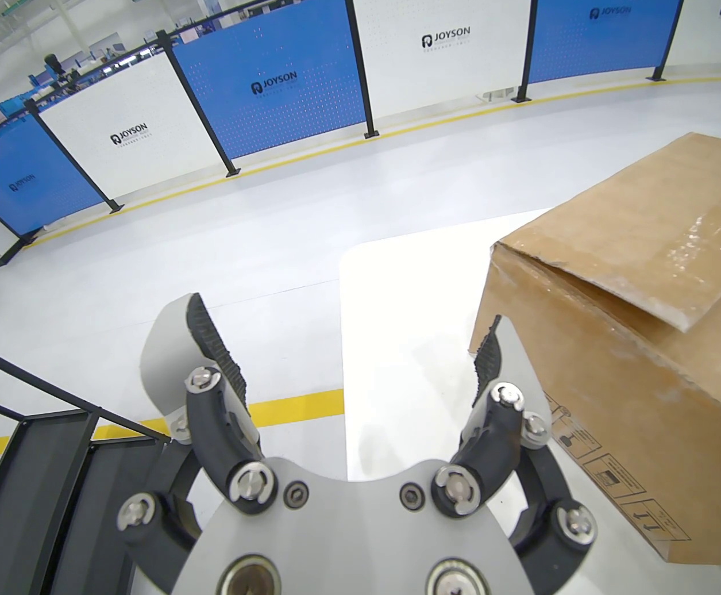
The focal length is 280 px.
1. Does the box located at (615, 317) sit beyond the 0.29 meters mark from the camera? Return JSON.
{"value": false}
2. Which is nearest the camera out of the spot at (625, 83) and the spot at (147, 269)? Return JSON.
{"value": "spot at (147, 269)"}
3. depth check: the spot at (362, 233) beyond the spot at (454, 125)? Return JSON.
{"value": false}
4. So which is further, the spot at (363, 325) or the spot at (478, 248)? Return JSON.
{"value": "spot at (478, 248)"}
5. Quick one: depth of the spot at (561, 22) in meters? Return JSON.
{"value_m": 2.2}
